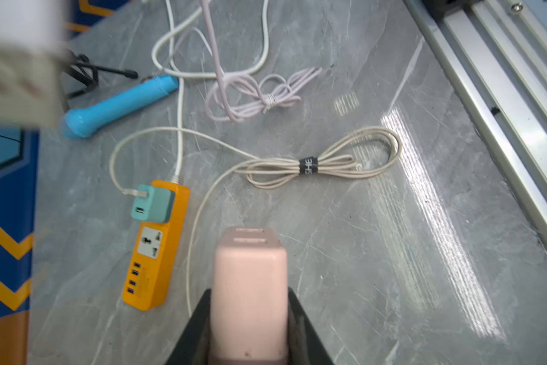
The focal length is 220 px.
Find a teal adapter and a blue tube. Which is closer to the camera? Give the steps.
Teal adapter: pixel (151, 208), depth ≈ 26.7 cm
Blue tube: pixel (83, 121), depth ≈ 39.4 cm
Compare the depths: 26.7 < 39.4
Answer: teal adapter
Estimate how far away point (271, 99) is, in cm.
31.2
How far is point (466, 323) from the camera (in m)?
0.21
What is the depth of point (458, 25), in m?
0.27
